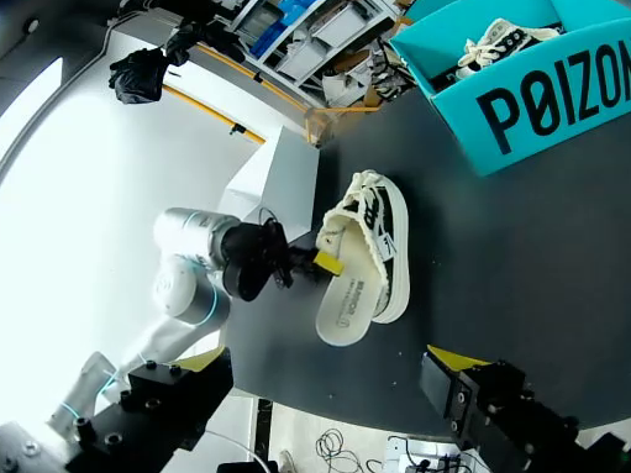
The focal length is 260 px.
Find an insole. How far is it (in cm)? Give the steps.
Pixel: (353, 293)
Edge pixels: (332, 280), (379, 295)
Apparent size = √((379 - 332)² + (295 - 280)²) = 49 px
Physical size ≈ 6.5 cm
Depth = focal length × physical size / apparent size = 260 × 6.5 / 49 = 34.5 cm
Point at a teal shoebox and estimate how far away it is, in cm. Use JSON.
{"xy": [498, 127], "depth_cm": 23.5}
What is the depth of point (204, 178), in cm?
172.2
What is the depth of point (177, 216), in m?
0.41
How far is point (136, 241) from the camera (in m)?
1.30
